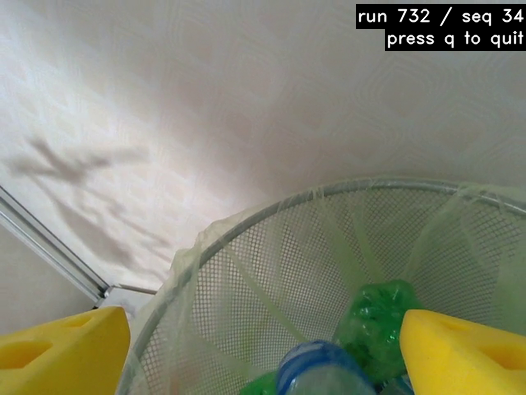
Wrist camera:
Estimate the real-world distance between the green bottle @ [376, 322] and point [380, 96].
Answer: 15.4 centimetres.
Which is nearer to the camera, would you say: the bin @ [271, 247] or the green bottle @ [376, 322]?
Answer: The green bottle.
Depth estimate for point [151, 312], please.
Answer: 21.2 centimetres.
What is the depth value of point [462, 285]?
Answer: 23.1 centimetres.
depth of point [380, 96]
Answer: 21.2 centimetres.
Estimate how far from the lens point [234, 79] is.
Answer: 24.3 centimetres.
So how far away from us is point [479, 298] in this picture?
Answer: 22.5 centimetres.
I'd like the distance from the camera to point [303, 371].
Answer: 20.5 centimetres.
